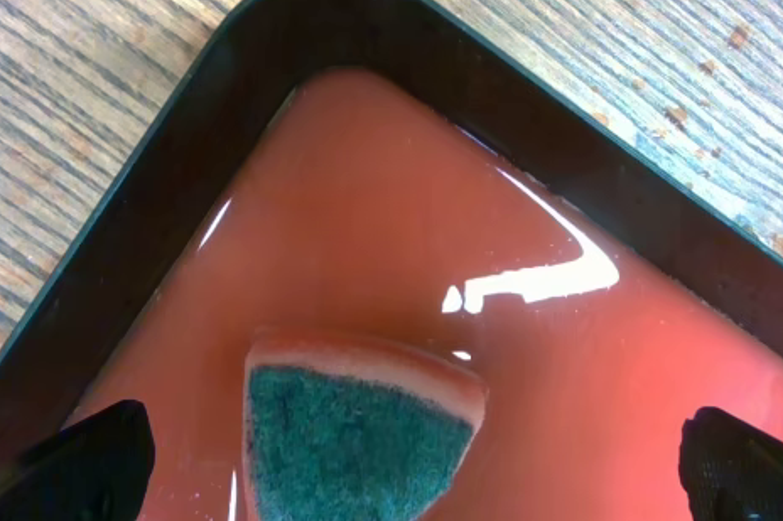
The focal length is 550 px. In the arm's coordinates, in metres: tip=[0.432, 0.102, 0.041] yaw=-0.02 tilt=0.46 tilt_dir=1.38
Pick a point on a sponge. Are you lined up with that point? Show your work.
Sponge: pixel (361, 408)
Where the gripper would land: (407, 408)
Offset right in the picture ~ -0.009 m
Offset up in the picture ~ 0.000 m
Picture right, in the arm's axes = (cos(yaw), sin(yaw)) = (cos(-0.02), sin(-0.02)) = (1.000, -0.020)
Picture up, in the arm's axes = (-sin(yaw), cos(yaw)) = (0.020, 1.000)
Move = offset right * picture right + offset up * picture up = -0.009 * (1.000, -0.020) + 0.000 * (0.020, 1.000) = (-0.009, 0.000) m
Target = tip + move = (0.432, 0.102) + (-0.009, 0.000) = (0.423, 0.102) m
Length of the move = sqrt((-0.009)**2 + 0.000**2) = 0.009 m
Lined up (within 0.02 m)? 0.009 < 0.02, so yes
